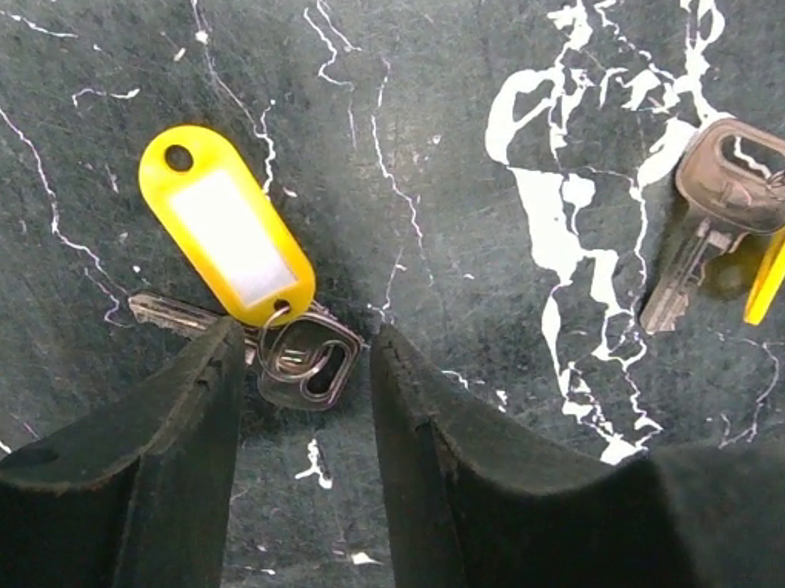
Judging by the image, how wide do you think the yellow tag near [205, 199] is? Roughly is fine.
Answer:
Approx. 0.02 m.
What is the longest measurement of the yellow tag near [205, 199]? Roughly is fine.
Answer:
Approx. 0.05 m.
